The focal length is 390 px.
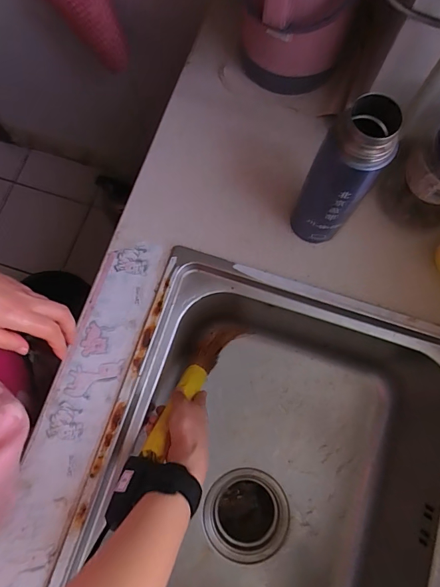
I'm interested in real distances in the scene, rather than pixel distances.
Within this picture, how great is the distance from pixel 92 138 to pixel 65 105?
13.4 cm

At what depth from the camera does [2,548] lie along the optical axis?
446 millimetres

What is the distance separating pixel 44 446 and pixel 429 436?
0.559m

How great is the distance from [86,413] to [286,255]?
1.073 feet

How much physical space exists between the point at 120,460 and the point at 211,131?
46.1cm

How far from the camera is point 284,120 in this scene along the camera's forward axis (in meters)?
0.586

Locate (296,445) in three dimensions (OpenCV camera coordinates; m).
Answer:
(0.128, 0.256, 0.656)

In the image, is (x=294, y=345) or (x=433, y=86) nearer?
(x=433, y=86)

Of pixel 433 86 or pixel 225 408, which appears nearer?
pixel 433 86

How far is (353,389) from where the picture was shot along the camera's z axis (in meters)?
0.661

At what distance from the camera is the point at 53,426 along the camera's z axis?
18.63 inches

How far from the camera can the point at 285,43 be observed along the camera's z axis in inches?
19.77

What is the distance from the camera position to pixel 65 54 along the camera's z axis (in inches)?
38.33

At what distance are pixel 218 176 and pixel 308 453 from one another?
1.544 ft

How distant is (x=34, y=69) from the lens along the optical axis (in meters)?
1.051

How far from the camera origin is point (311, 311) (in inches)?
20.45

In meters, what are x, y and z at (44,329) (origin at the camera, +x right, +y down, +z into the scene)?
(-0.171, 0.035, 0.380)

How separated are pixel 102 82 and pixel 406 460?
3.765 feet

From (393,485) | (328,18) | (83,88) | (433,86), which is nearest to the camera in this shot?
(433,86)

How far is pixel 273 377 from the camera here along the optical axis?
0.680 metres

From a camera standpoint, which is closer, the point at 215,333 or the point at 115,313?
the point at 115,313

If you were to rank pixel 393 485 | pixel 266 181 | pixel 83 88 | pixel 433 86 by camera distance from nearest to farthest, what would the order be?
pixel 433 86 < pixel 266 181 < pixel 393 485 < pixel 83 88

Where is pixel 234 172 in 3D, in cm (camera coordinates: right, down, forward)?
(2.1, -17.4, 56.3)
